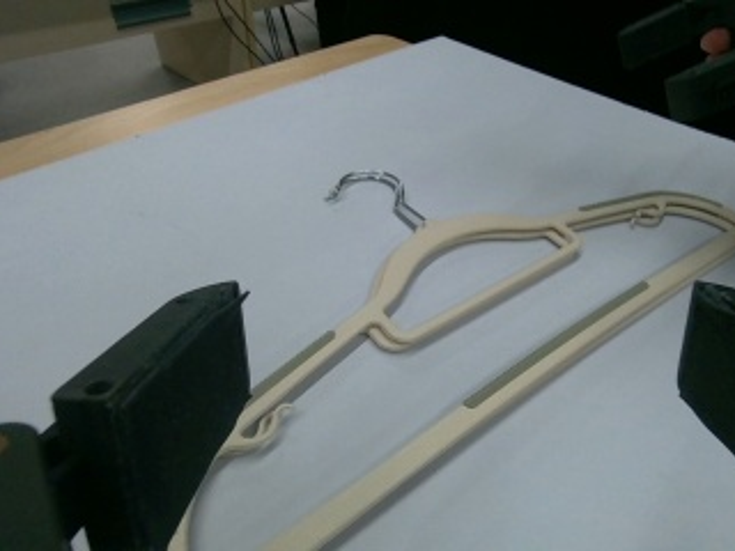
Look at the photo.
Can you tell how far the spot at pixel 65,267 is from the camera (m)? 0.301
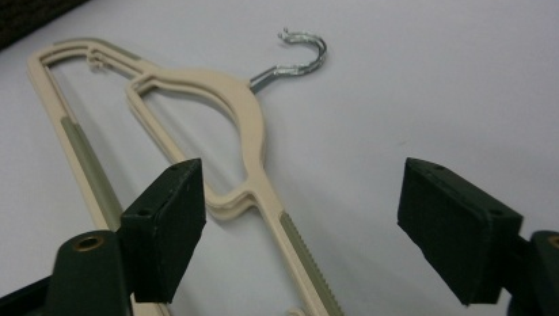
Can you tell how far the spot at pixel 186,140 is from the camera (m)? 0.212
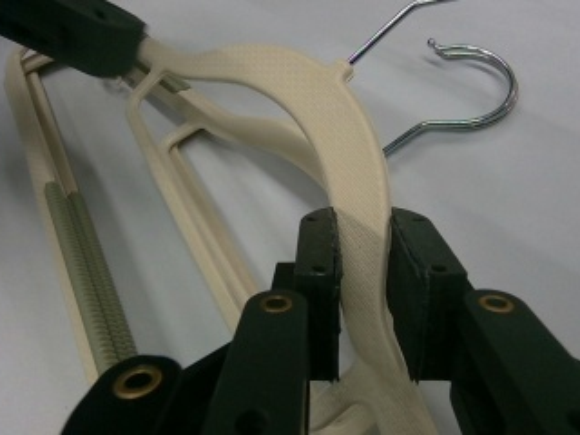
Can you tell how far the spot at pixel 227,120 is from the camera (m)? 0.193
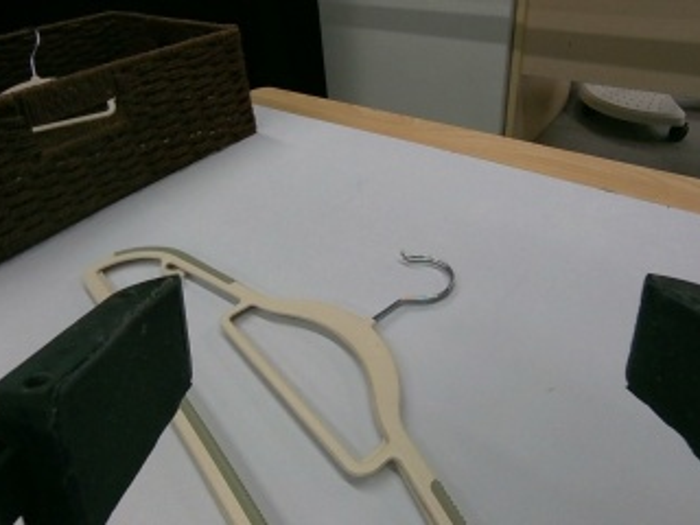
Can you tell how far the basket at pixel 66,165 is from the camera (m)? 0.424
